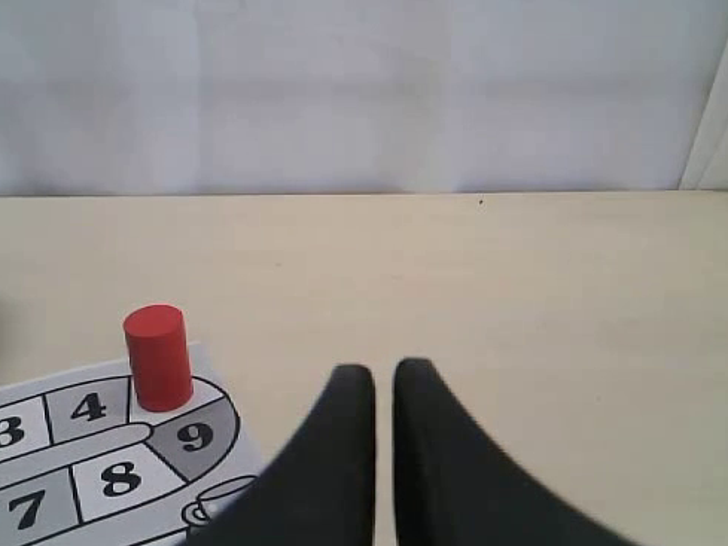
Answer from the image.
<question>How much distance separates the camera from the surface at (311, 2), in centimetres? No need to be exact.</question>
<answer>about 63 centimetres</answer>
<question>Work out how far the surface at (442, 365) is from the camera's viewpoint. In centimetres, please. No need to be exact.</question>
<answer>about 48 centimetres</answer>
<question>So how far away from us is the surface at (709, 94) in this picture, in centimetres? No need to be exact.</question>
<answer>about 68 centimetres</answer>
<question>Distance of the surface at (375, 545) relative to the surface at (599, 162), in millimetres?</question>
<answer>about 486 millimetres</answer>
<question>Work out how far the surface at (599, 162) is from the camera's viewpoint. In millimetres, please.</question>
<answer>about 720 millimetres</answer>
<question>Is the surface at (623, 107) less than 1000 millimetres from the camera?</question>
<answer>yes</answer>
